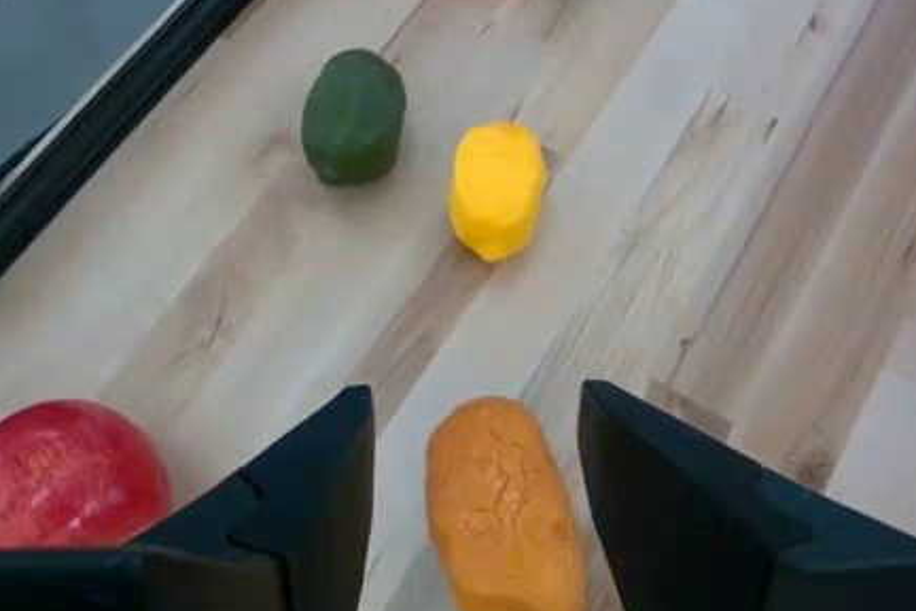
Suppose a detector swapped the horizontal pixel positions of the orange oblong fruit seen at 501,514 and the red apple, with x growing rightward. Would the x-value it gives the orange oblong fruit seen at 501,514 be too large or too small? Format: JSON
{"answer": "too small"}
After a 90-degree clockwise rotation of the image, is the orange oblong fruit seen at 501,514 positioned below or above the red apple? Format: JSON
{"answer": "below"}
